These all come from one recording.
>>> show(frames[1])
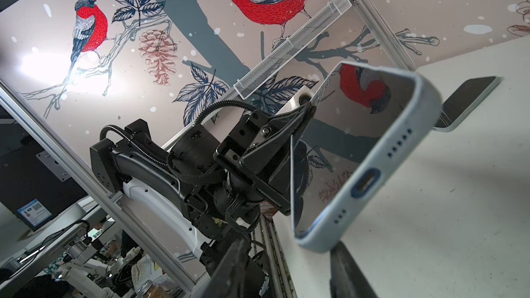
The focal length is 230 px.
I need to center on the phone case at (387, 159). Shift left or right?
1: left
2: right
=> 2: right
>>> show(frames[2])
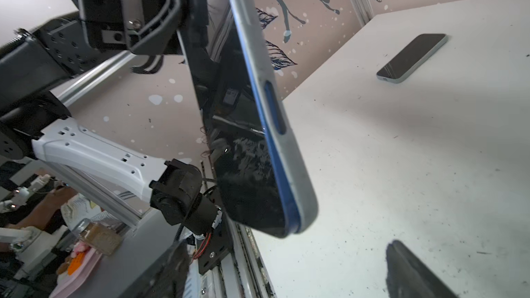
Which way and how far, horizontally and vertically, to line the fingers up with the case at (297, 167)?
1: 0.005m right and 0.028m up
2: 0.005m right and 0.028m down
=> 1: 0.005m right and 0.028m up
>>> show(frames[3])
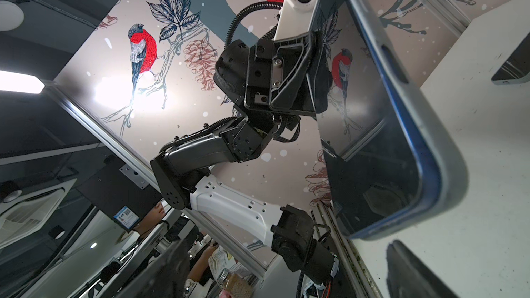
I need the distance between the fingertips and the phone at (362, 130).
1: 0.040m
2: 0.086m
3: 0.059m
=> 3: 0.059m
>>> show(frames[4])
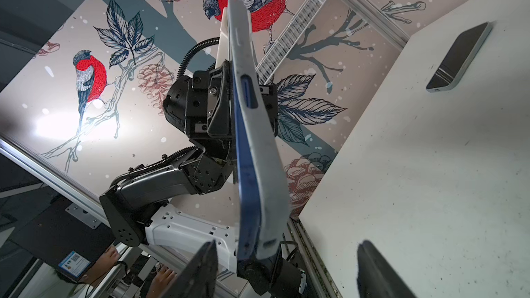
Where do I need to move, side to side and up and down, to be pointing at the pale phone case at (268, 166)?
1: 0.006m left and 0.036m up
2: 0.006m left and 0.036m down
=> 1: 0.006m left and 0.036m up
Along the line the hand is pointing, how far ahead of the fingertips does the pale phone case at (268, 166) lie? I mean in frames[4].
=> 0.006m
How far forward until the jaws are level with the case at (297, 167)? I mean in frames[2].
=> 0.016m
